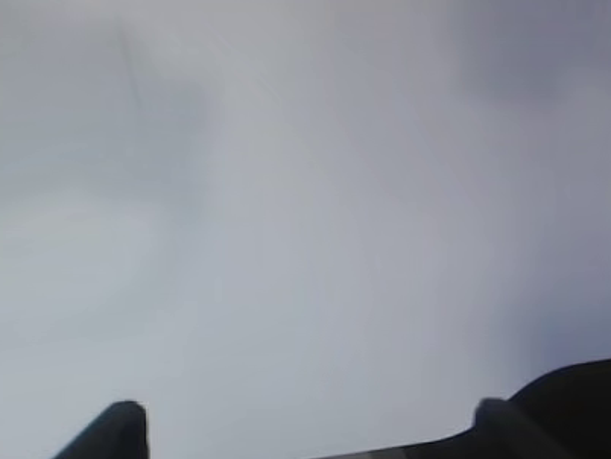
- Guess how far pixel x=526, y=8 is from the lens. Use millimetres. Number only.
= 301
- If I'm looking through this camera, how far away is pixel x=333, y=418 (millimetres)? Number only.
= 318
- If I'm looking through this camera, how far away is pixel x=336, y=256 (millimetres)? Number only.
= 309
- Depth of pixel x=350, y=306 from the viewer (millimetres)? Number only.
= 312
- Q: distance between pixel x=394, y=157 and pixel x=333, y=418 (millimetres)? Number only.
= 114
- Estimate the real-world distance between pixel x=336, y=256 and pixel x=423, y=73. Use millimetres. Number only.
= 81
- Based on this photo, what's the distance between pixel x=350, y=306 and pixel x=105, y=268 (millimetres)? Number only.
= 102
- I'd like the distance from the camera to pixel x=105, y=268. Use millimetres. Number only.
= 302
